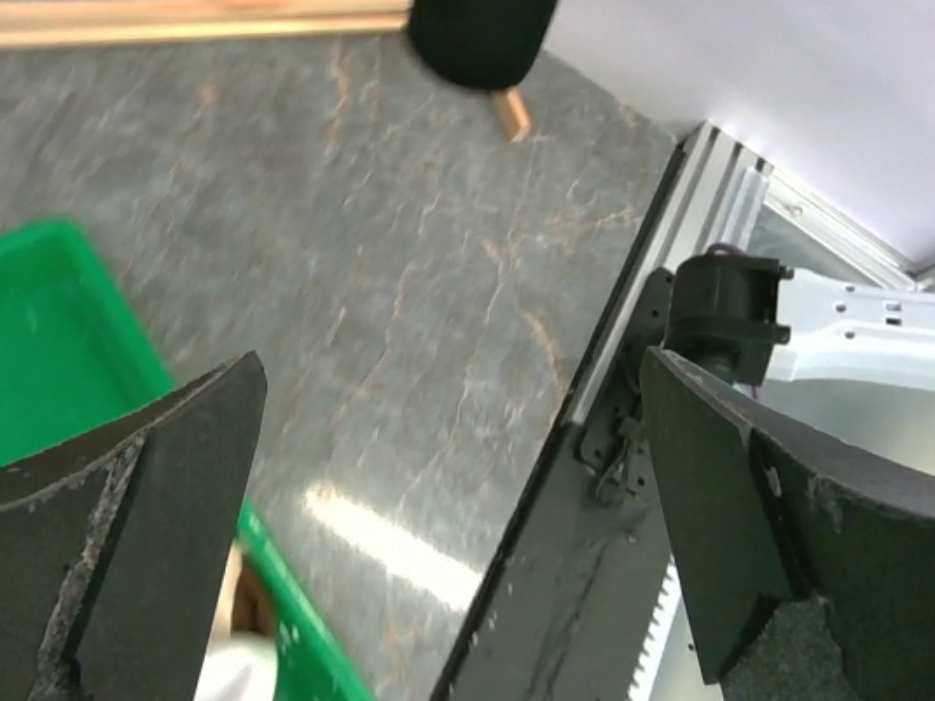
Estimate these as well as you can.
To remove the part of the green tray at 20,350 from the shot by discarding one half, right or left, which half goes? left
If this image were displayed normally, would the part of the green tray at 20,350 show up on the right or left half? left
